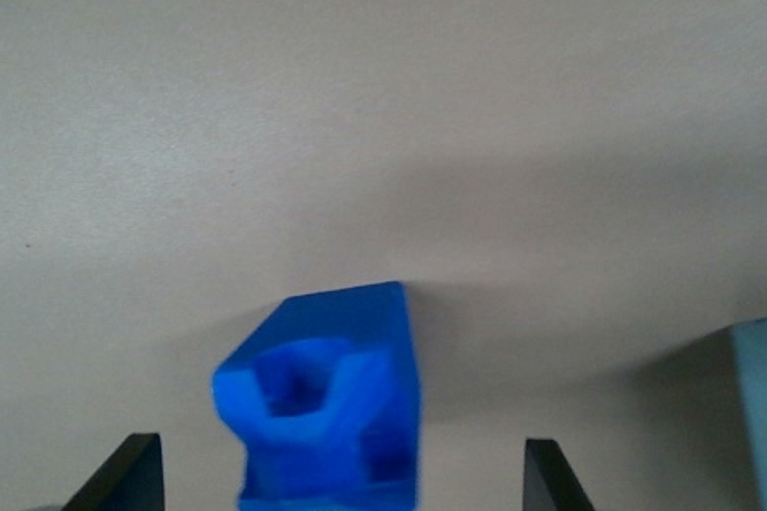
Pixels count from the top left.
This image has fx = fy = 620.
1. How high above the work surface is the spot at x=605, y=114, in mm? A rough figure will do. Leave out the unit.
0
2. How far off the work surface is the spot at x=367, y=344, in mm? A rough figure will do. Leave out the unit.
74
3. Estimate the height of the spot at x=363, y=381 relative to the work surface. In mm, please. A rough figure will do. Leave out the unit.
78
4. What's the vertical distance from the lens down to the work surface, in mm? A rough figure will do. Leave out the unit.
224
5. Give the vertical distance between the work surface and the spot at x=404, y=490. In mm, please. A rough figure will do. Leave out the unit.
80
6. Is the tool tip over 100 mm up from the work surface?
nope
